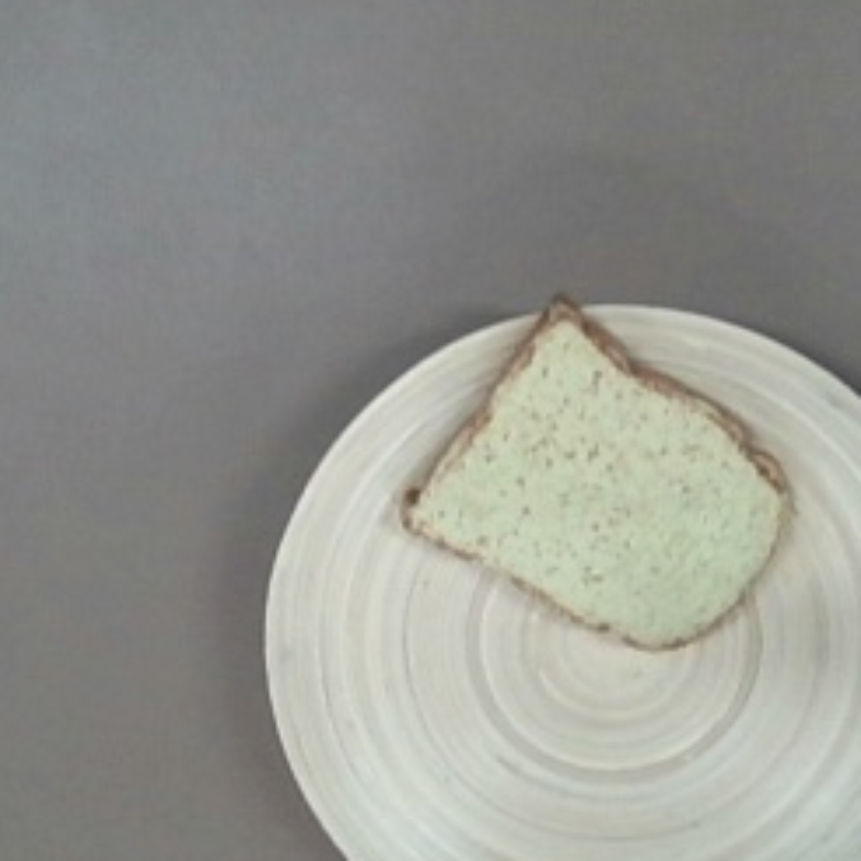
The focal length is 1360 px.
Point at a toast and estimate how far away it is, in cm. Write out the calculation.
Position in the image: (603, 481)
Opposite edges: (481, 409), (746, 597)
Apparent size = √((746 − 481)² + (597 − 409)²) = 325 px
Physical size ≈ 14.1 cm
Distance = focal length × physical size ÷ apparent size = 1360 × 14.1 ÷ 325 = 59.0 cm
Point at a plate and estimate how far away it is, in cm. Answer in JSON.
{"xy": [589, 817], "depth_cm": 62.9}
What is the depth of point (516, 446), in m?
0.556
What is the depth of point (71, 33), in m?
0.568
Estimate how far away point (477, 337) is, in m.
0.554
